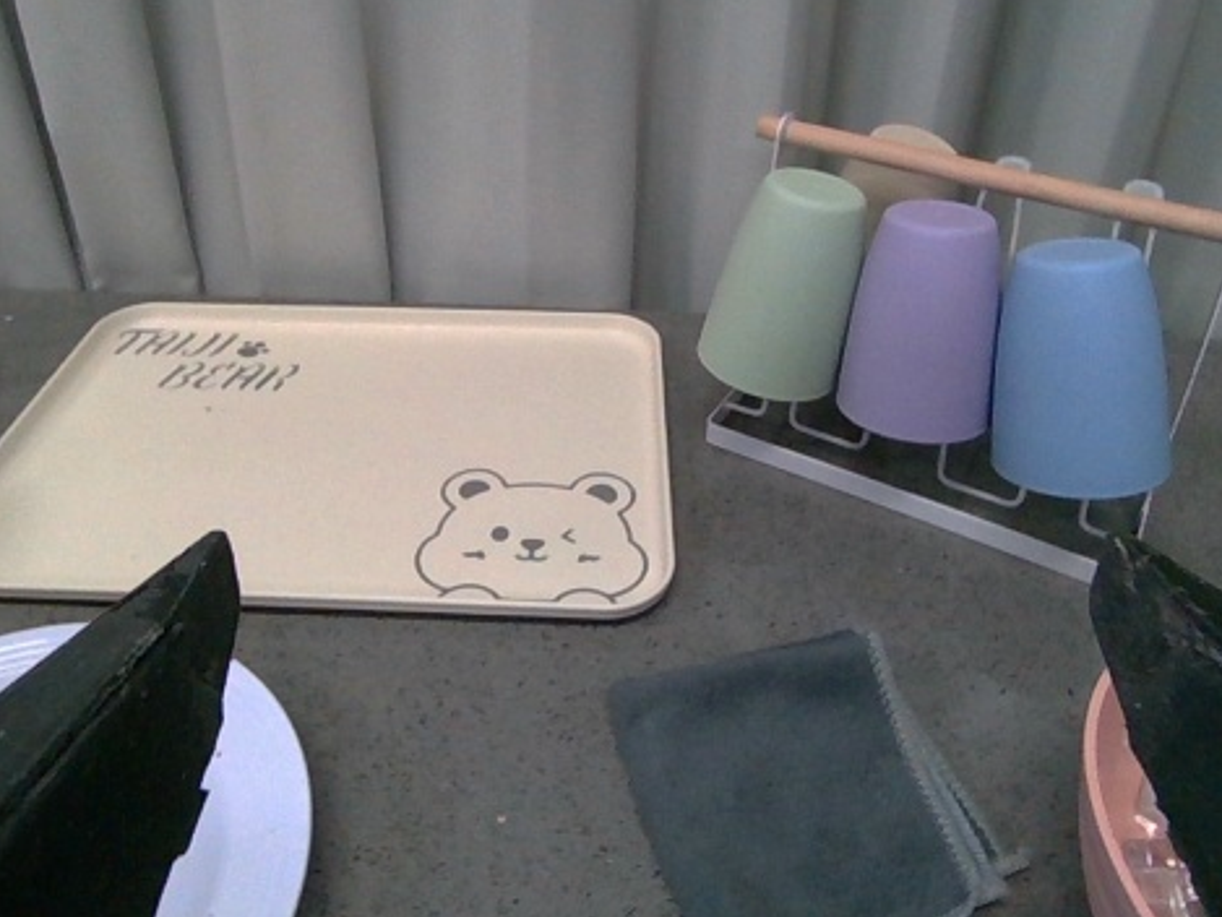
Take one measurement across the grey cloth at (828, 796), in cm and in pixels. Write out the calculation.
Real span ~ 12.2 cm
Edge pixels: (648, 837), (950, 770)
Span in the image = sqrt((950 - 648)**2 + (837 - 770)**2) = 309 px
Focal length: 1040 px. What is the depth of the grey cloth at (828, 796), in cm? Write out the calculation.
Distance = focal length * real span / span in the image = 1040 * 12.2 / 309 = 41.1 cm
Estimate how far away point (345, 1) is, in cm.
64.1
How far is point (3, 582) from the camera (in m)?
0.498
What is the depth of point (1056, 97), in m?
0.671
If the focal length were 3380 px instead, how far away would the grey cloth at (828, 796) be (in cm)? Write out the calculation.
Distance = focal length * real span / span in the image = 3380 * 12.2 / 309 = 133.4 cm
